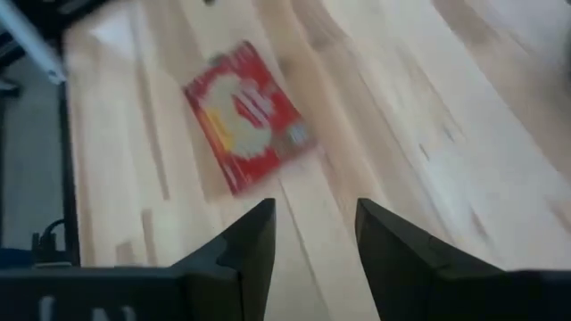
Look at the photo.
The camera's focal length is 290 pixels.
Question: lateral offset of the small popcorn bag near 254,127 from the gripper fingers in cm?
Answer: 4.5 centimeters left.

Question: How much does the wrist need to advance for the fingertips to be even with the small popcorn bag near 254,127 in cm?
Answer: 20.9 centimeters.

